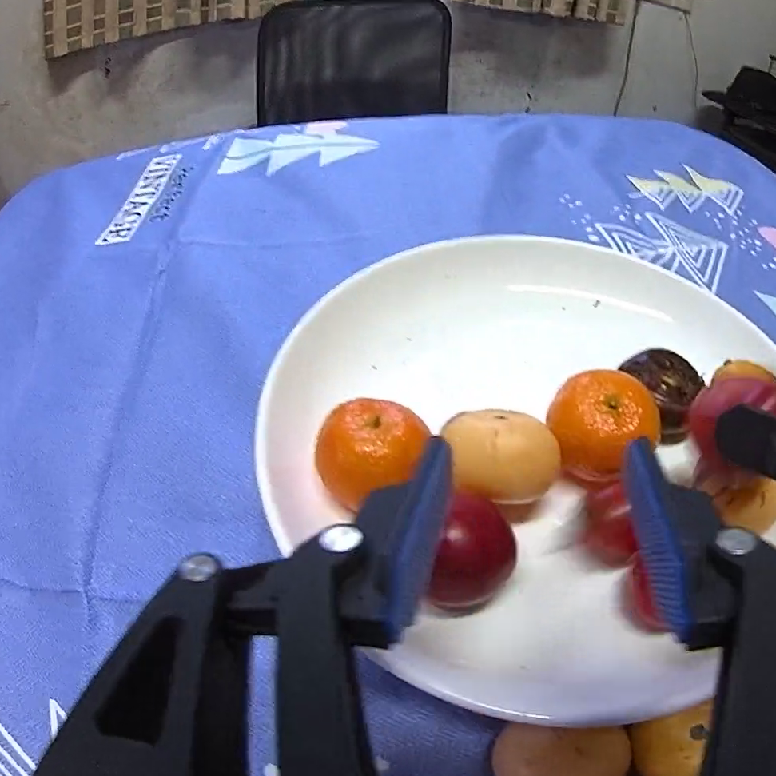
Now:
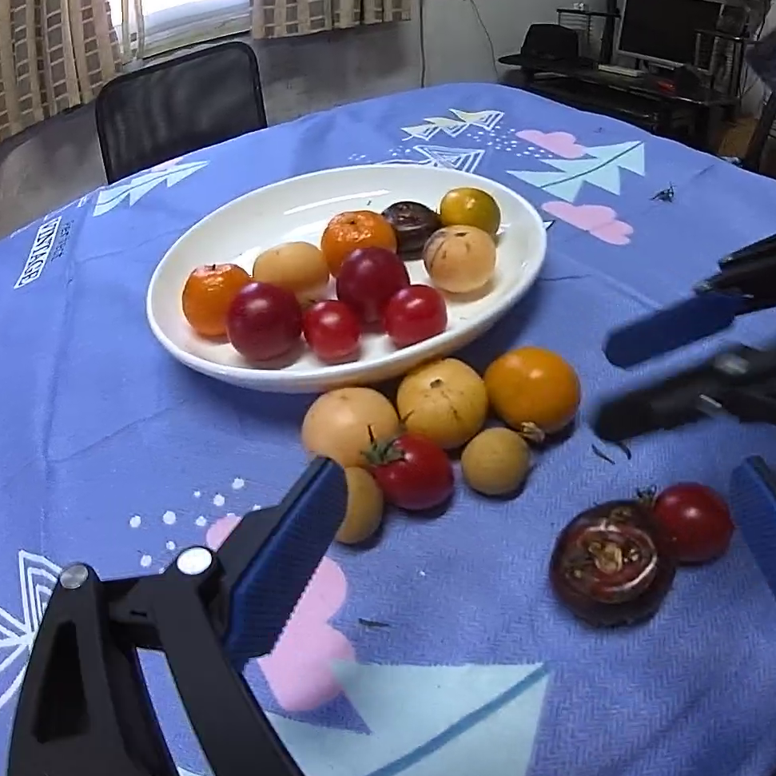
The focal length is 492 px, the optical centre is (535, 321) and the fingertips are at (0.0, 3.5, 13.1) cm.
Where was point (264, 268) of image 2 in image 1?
[468, 454]
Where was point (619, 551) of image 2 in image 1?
out of view
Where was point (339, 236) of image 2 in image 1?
[590, 423]
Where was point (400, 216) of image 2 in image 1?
[663, 382]
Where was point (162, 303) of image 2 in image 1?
[281, 425]
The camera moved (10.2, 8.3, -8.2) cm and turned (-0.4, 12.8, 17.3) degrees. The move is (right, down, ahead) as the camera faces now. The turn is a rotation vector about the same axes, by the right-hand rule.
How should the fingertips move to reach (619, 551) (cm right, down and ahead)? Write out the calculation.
Same point in image 1: out of view, so can't triangulate
Depth ≈ 14.3 cm
Right of the camera ≈ 2.7 cm
Down from the camera ≈ 7.3 cm
From the fingertips = (right, down, depth) − fingertips = (2.7, 7.3, 14.3) − (0.0, 3.5, 13.1) = (2.7, 3.8, 1.2) cm
Between the fingers? no
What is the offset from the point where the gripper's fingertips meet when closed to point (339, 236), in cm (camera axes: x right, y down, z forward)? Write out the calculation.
Same point in image 1: (590, 423)
Lens distortion: small
Without the rotation = (590, 423) rotated by (0.4, -12.8, -17.3) degrees = (509, 414)
Disparity in y = 414 − 236 = 178 px
Pixels from centre = 414 − 321 = 93 px
Depth = (focal length × move down − pixels from centre × move ahead) / disparity = (492 × 8.3 − 93 × (-8.2)) / 178 = (4083.6 − (-762.6)) / 178 = 4846.2 / 178 = 27.2 cm
Right of the camera ≈ -11.6 cm
Down from the camera ≈ -5.1 cm
From the fingertips = (right, down, depth) − fingertips = (-11.6, -5.1, 27.2) − (0.0, 3.5, 13.1) = (-11.6, -8.6, 14.1) cm
Between the fingers? no
